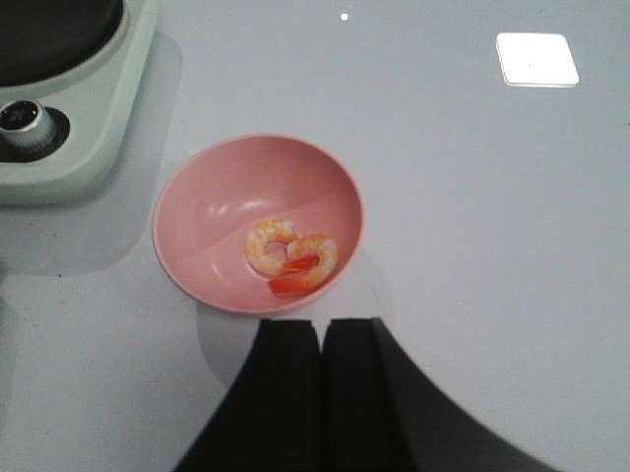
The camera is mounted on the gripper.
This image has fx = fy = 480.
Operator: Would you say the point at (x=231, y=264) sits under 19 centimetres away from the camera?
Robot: No.
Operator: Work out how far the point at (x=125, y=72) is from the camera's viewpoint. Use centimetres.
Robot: 37.9
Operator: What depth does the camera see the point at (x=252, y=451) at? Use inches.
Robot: 2.8
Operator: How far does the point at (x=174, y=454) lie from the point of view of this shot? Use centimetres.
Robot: 29.5
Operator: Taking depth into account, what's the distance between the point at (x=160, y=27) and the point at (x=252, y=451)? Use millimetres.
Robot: 503
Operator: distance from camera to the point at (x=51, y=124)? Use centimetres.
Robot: 33.8
